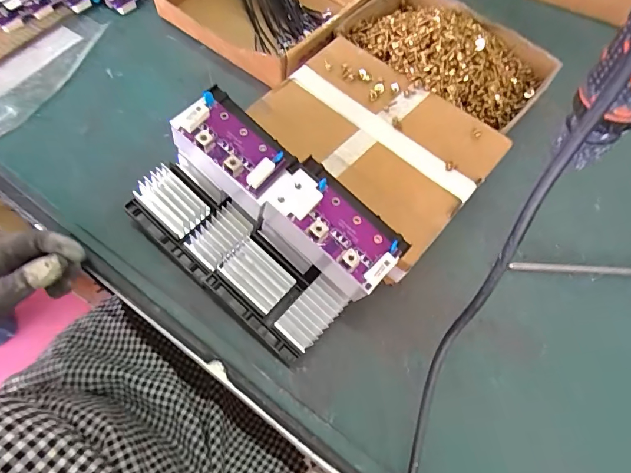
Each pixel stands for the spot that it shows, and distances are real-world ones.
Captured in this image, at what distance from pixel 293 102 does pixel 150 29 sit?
246 mm

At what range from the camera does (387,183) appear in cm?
36.7

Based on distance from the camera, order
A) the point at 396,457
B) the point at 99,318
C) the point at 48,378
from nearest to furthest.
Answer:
1. the point at 396,457
2. the point at 48,378
3. the point at 99,318

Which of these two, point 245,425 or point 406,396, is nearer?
point 406,396

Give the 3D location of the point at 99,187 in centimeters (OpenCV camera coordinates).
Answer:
(-22.6, -5.1, 40.6)

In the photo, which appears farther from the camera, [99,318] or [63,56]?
[99,318]

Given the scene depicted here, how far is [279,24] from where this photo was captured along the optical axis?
51.7 centimetres

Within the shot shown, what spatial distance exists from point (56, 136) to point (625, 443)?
0.599 metres

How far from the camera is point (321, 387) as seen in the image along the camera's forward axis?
0.335 m

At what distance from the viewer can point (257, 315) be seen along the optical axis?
0.336m

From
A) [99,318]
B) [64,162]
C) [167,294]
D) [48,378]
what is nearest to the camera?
[167,294]

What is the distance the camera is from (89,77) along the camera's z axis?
0.454 metres

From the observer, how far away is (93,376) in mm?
457

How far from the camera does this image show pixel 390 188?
36.4 cm

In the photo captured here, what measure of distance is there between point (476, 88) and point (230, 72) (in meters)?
0.272

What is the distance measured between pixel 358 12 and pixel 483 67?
154mm

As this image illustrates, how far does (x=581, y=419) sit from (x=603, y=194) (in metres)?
0.233

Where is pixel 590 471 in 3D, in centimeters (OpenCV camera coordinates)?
(21.5, 18.6, 32.9)

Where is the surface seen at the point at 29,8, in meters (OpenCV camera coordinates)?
(-0.345, -0.274, 0.470)

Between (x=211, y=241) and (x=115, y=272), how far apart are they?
10.0 centimetres

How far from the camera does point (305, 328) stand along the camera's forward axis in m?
0.328

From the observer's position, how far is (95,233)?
37.8cm
